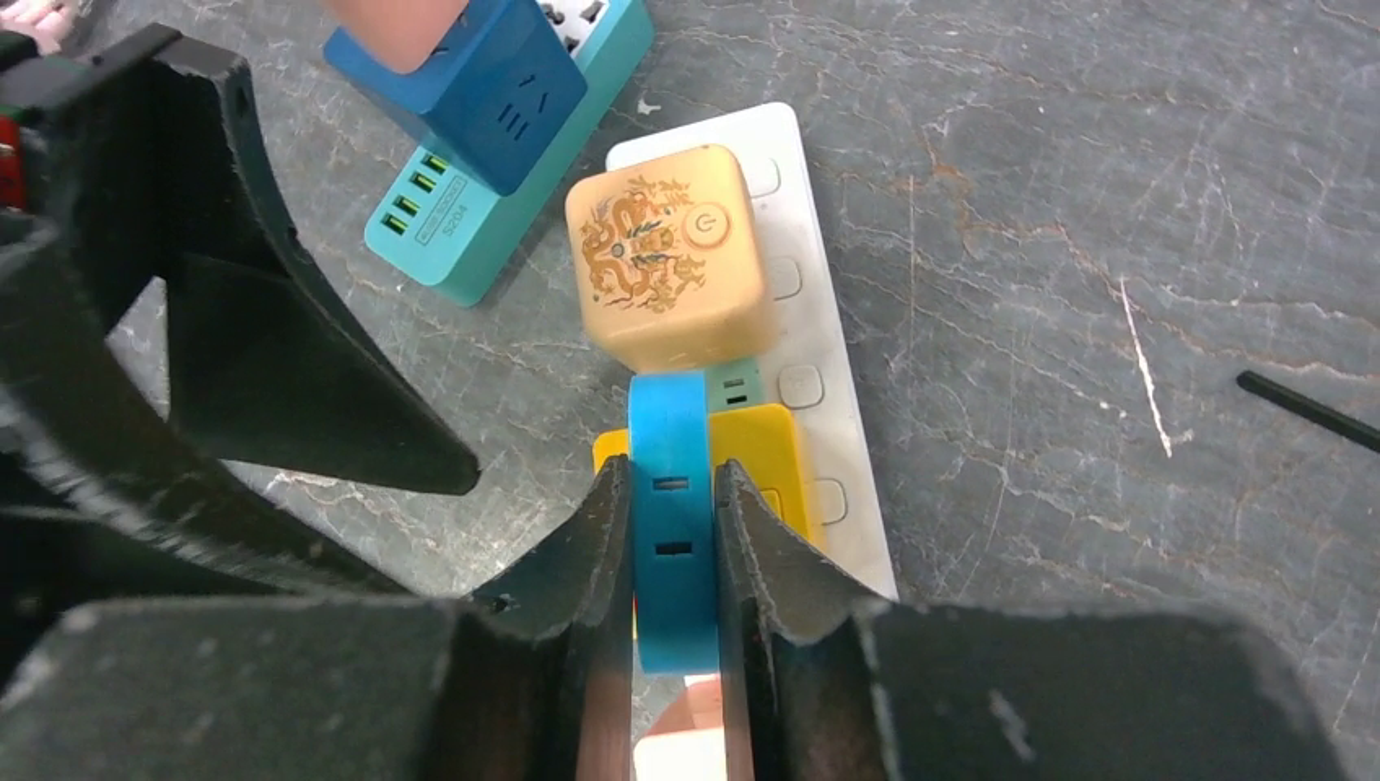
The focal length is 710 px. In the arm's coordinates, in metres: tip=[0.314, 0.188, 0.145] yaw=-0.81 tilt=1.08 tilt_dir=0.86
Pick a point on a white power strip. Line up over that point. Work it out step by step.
White power strip: at (807, 373)
Spot straight below the gripper: (679, 471)
Gap right in the image ≈ 0.027 m
Gap up in the image ≈ 0.042 m
Image right, in the arm's axes = (cos(yaw), sin(yaw)) = (cos(-0.81), sin(-0.81)) = (0.689, -0.724)
Image up, in the arm's axes = (-sin(yaw), cos(yaw)) = (0.724, 0.689)
Move = gap right × image right + gap up × image up = 0.027 × (0.689, -0.724) + 0.042 × (0.724, 0.689) = (0.049, 0.009) m
Goal = tip + move = (0.314, 0.188) + (0.049, 0.009) = (0.363, 0.197) m
Length of the move = √(0.049² + 0.009²) = 0.050 m
Lined up to begin with (within 0.02 m)? 0.050 ≥ 0.02, so no
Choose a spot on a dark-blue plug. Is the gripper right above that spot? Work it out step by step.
Dark-blue plug: at (480, 104)
Spot straight below the gripper: (679, 471)
Gap right in the image ≈ -0.082 m
Gap up in the image ≈ 0.133 m
Image right, in the arm's axes = (cos(yaw), sin(yaw)) = (cos(-0.81), sin(-0.81)) = (0.689, -0.724)
Image up, in the arm's axes = (-sin(yaw), cos(yaw)) = (0.724, 0.689)
Move = gap right × image right + gap up × image up = -0.082 × (0.689, -0.724) + 0.133 × (0.724, 0.689) = (0.040, 0.151) m
Goal = tip + move = (0.314, 0.188) + (0.040, 0.151) = (0.354, 0.339) m
Length of the move = √(0.040² + 0.151²) = 0.156 m
Lined up (within 0.02 m)? 0.156 ≥ 0.02, so no
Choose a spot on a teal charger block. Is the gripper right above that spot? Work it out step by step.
Teal charger block: at (448, 228)
Spot straight below the gripper: (679, 471)
Gap right in the image ≈ -0.119 m
Gap up in the image ≈ 0.111 m
Image right, in the arm's axes = (cos(yaw), sin(yaw)) = (cos(-0.81), sin(-0.81)) = (0.689, -0.724)
Image up, in the arm's axes = (-sin(yaw), cos(yaw)) = (0.724, 0.689)
Move = gap right × image right + gap up × image up = -0.119 × (0.689, -0.724) + 0.111 × (0.724, 0.689) = (-0.002, 0.163) m
Goal = tip + move = (0.314, 0.188) + (-0.002, 0.163) = (0.312, 0.351) m
Length of the move = √((-0.002)² + 0.163²) = 0.163 m
Lined up (within 0.02 m)? 0.163 ≥ 0.02, so no
